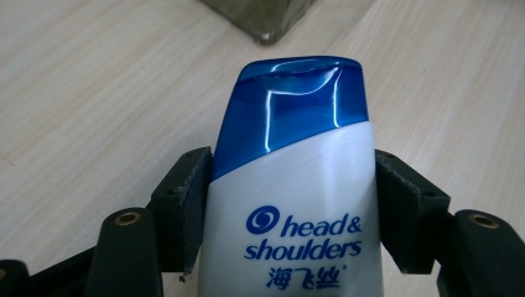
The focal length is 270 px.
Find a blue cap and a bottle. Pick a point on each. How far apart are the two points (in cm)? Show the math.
Blue cap: at (297, 98), depth ≈ 7.8 cm
Bottle: at (290, 243), depth ≈ 7.4 cm
Gap across the image ≈ 4.1 cm
Depth gap = 7.8 - 7.4 = 0.4 cm
Distance = √(gap across the image² + depth gap²) = √(4.1² + 0.4²) = 4.1 cm
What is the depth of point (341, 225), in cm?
7.5
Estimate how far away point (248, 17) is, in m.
0.16
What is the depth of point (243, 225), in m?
0.08
